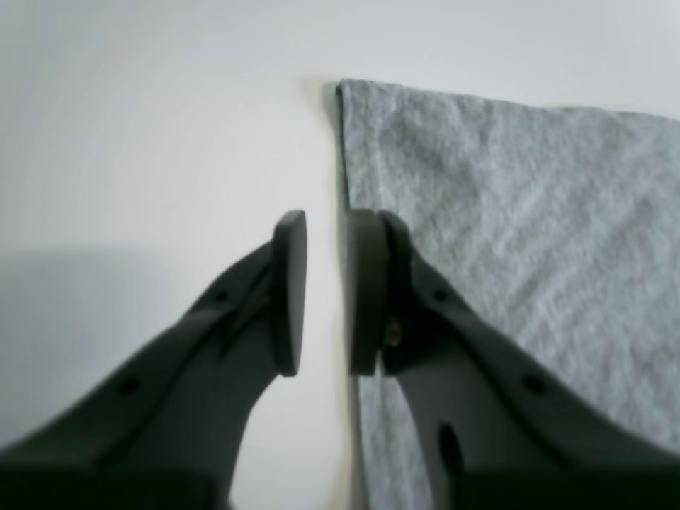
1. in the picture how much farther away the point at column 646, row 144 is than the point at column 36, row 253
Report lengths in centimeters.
7.4
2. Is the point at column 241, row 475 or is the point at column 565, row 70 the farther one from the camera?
point at column 565, row 70
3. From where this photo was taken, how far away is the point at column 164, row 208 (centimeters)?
18.2
